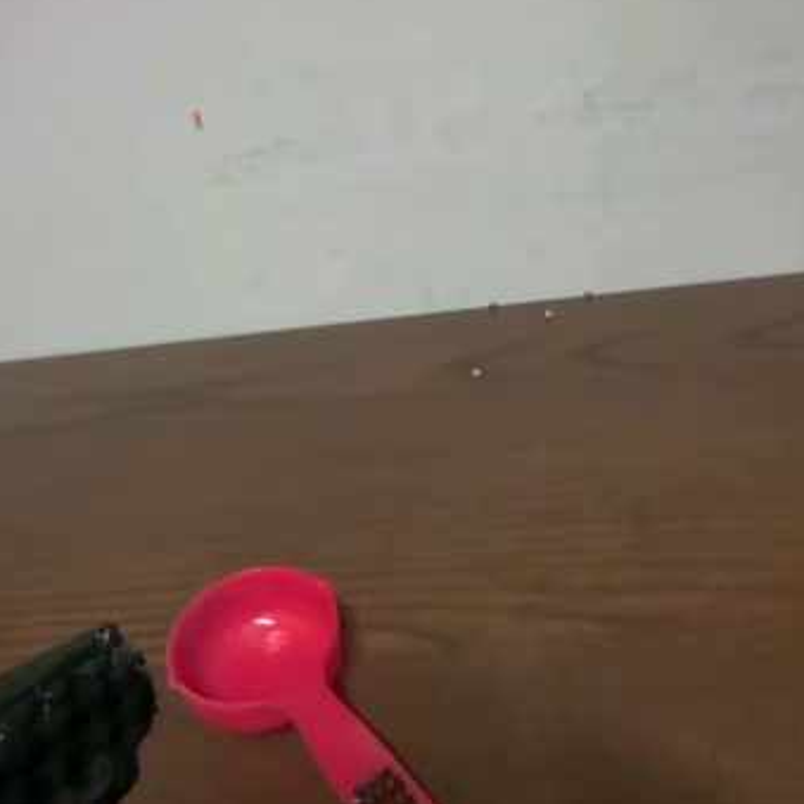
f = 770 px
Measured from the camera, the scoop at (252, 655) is 12.3 in away.
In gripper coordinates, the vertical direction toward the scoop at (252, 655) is down.
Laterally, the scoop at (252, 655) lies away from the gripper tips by 4.2 in to the left.
